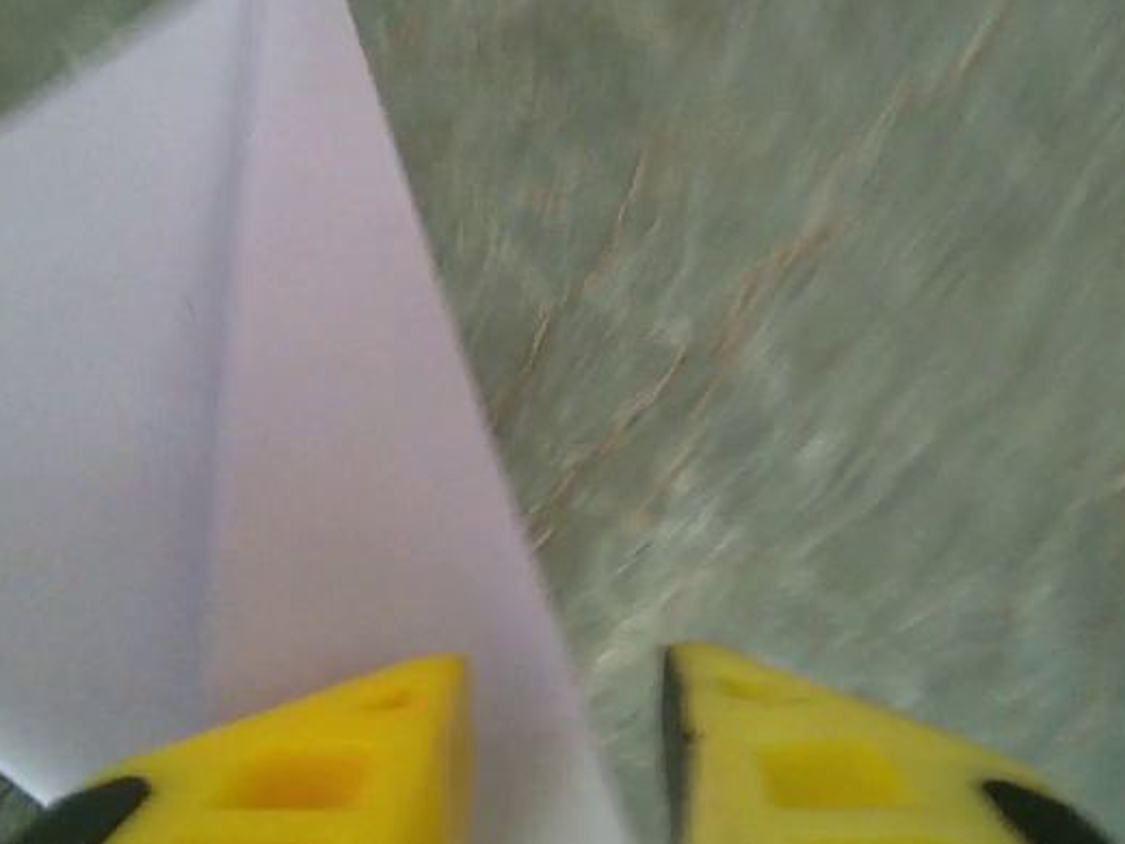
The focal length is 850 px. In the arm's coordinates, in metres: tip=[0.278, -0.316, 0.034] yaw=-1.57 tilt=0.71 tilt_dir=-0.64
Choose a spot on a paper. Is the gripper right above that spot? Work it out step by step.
Paper: at (189, 488)
Where the gripper would land: (491, 651)
Error right in the picture ≈ -0.038 m
Error up in the picture ≈ 0.023 m
Picture right, in the arm's axes = (cos(yaw), sin(yaw)) = (cos(-1.57), sin(-1.57)) = (0.001, -1.000)
Picture up, in the arm's axes = (-sin(yaw), cos(yaw)) = (1.000, 0.001)
Move = error right × picture right + error up × picture up = -0.038 × (0.001, -1.000) + 0.023 × (1.000, 0.001) = (0.023, 0.038) m
Goal = tip + move = (0.278, -0.316) + (0.023, 0.038) = (0.301, -0.278) m
Length of the move = √(0.023² + 0.038²) = 0.044 m
Lined up (within 0.02 m)? 0.044 ≥ 0.02, so no
